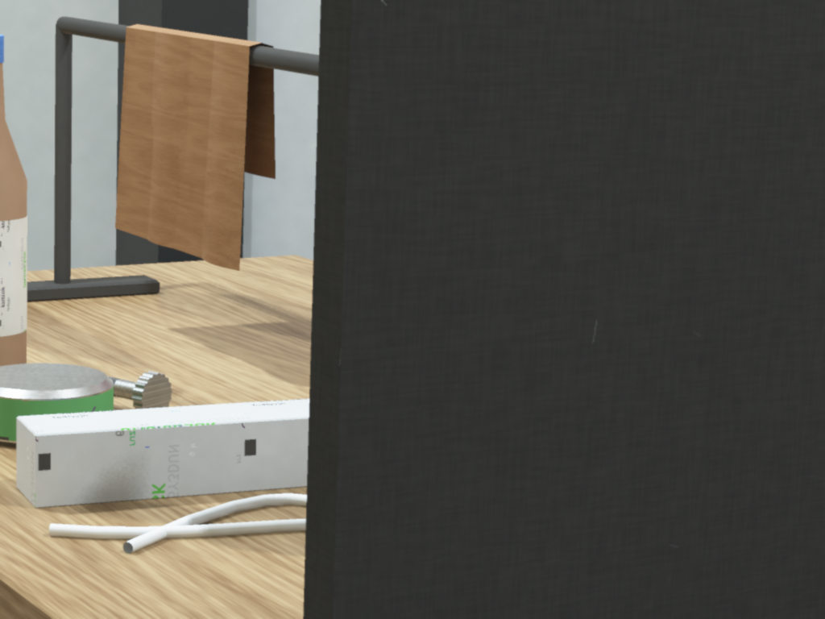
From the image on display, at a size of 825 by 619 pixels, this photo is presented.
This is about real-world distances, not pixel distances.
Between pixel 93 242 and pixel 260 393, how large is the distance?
3254mm

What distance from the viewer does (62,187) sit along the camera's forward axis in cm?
169.5

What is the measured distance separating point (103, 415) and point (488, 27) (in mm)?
514

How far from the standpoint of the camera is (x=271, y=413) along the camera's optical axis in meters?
1.168

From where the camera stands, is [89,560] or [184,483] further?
[184,483]

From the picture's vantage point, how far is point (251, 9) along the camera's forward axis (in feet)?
14.815

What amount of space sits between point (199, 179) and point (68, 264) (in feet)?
0.971

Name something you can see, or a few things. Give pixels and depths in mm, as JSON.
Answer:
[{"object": "can", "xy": [49, 393], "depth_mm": 1225}]

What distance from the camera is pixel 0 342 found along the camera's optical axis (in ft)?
4.435

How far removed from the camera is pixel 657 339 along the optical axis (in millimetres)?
759

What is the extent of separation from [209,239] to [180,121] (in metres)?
0.097

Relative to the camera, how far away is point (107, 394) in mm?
1253

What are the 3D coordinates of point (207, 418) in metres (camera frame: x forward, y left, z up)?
(1.150, 0.112, -0.060)

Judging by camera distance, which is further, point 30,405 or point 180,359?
point 180,359

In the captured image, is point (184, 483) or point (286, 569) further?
point (184, 483)

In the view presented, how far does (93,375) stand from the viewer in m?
1.269

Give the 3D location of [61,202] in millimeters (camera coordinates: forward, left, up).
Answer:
(1697, 284, 86)

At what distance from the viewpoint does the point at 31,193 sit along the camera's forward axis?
4.562 metres
